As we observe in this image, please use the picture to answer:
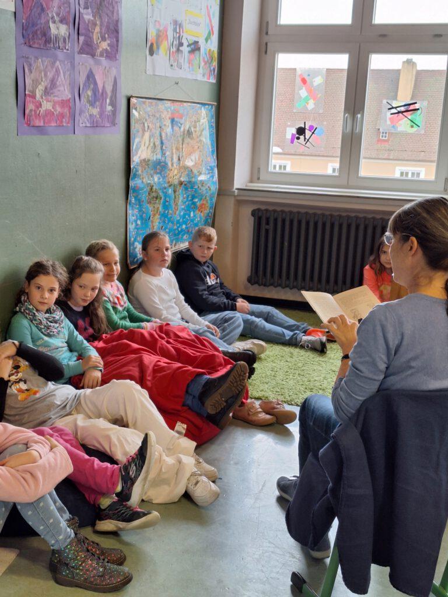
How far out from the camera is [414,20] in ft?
14.3

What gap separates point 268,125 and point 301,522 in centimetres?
371

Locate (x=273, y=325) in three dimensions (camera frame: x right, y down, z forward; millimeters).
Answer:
(309, 170, 3898)

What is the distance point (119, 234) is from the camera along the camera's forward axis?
10.5 ft

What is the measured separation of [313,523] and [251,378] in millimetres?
1626

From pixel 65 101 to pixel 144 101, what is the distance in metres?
0.77

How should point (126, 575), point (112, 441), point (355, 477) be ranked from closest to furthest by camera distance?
point (355, 477)
point (126, 575)
point (112, 441)

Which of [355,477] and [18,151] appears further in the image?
[18,151]

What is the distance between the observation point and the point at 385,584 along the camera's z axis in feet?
5.75

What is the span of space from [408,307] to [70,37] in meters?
1.90

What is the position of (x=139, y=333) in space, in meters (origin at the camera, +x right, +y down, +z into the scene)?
(-0.38, 0.16, 2.75)

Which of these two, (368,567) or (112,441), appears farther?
(112,441)

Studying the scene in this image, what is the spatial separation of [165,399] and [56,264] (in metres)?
0.68

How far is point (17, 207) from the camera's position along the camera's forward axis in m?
2.34

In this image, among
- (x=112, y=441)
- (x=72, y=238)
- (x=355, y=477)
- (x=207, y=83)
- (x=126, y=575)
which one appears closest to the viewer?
(x=355, y=477)

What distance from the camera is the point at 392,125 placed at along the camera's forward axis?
455 centimetres

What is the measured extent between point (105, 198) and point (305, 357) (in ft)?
4.74

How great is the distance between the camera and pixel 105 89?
2.87 m

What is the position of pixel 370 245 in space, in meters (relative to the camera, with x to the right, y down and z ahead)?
(1.05, -0.38, 4.44)

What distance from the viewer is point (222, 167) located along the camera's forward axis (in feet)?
14.9

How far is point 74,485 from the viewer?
1943 millimetres

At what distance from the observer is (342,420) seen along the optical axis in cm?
141
